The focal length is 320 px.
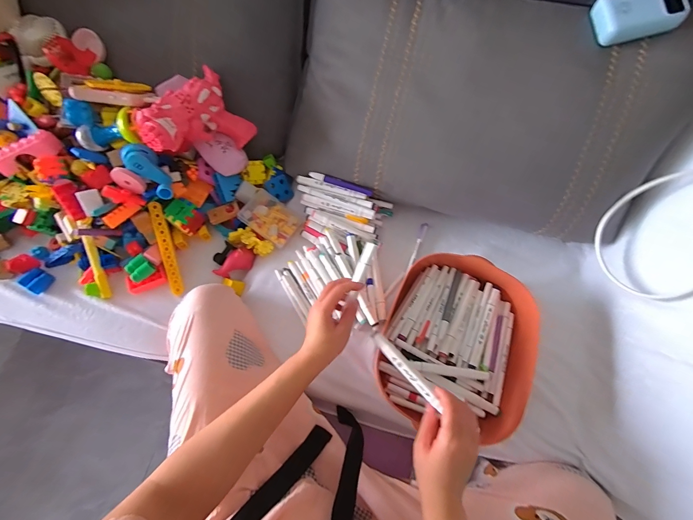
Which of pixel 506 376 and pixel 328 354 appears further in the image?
pixel 506 376

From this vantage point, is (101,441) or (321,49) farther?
(101,441)

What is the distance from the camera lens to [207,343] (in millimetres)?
510

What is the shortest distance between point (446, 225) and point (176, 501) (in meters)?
0.60

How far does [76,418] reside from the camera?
0.94 m

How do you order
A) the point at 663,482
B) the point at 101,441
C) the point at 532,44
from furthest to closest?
the point at 101,441
the point at 532,44
the point at 663,482

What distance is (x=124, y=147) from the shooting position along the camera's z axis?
1.802ft

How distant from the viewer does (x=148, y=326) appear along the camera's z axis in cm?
60.9

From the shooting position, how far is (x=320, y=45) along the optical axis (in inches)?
23.59

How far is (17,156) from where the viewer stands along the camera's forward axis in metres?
0.56

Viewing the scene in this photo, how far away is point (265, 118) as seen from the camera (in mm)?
682

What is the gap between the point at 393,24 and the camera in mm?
538

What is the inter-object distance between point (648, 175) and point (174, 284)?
0.87 meters

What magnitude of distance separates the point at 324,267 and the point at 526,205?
1.254 feet

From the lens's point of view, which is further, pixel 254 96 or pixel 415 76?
pixel 254 96

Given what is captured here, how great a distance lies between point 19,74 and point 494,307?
0.94 m

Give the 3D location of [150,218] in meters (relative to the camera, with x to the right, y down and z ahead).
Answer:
(-0.363, -0.078, 0.591)

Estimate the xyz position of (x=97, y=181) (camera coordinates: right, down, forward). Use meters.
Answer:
(-0.447, -0.140, 0.573)

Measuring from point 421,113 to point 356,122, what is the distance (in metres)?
0.11

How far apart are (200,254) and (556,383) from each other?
726 millimetres

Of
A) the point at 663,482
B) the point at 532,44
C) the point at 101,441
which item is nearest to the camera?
the point at 663,482

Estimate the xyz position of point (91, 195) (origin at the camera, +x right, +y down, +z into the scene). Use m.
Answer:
(-0.436, -0.111, 0.547)

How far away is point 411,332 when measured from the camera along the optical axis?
1.805 feet
